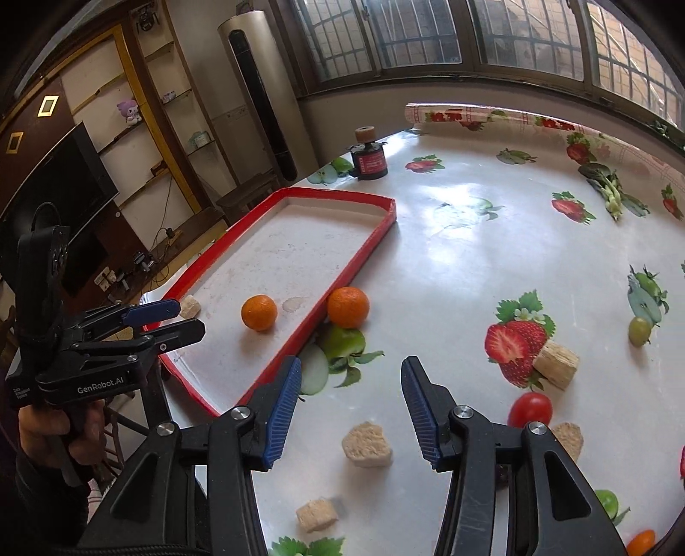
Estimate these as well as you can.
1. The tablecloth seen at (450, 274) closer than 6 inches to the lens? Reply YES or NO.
NO.
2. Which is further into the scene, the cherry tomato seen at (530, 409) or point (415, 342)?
Point (415, 342).
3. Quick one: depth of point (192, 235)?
62.3 inches.
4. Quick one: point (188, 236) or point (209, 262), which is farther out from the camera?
Point (188, 236).
